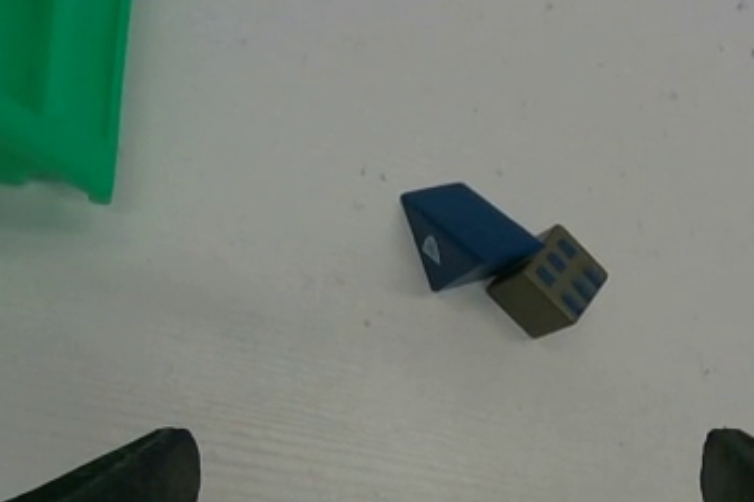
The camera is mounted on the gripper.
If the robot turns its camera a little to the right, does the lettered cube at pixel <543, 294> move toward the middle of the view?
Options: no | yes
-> yes
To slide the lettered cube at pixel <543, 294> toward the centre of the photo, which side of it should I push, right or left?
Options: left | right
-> right
